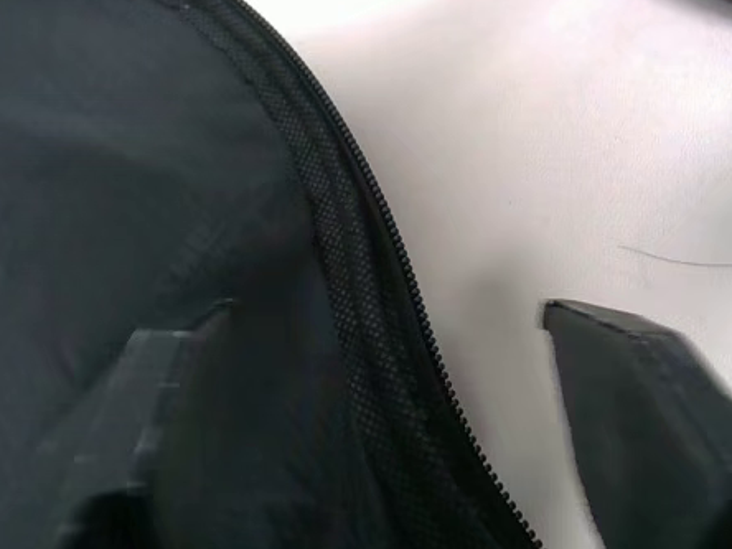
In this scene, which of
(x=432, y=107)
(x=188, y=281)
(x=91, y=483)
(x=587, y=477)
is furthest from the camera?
(x=432, y=107)

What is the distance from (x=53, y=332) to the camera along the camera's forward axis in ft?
0.383

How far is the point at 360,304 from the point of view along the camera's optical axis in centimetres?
11.4

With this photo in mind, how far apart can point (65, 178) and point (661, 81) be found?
0.140 meters

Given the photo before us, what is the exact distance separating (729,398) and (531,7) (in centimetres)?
12.8

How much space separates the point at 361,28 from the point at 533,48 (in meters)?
0.043

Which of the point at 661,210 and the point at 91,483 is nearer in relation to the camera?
the point at 91,483

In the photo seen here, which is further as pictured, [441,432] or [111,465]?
[441,432]

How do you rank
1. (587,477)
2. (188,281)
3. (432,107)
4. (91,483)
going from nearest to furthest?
(91,483) < (587,477) < (188,281) < (432,107)

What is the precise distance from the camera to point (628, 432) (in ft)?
0.258

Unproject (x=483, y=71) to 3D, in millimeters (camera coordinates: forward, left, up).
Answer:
(160, -29, 50)

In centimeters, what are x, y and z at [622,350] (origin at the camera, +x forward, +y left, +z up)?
(8.2, -3.1, -0.9)

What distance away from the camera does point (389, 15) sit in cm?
16.4

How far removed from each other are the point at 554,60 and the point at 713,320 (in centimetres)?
7.3

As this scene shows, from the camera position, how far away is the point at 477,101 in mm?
156

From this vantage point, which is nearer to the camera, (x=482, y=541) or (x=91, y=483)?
(x=91, y=483)

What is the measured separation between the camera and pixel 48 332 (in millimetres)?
117

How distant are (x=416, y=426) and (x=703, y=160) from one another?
10.1 cm

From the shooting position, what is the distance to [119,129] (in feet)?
0.423

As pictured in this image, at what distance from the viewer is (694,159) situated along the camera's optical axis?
0.504 feet

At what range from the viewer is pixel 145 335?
0.267 ft

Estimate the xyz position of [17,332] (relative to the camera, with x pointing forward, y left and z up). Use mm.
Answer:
(117, 64, -11)

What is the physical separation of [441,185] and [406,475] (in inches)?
2.60
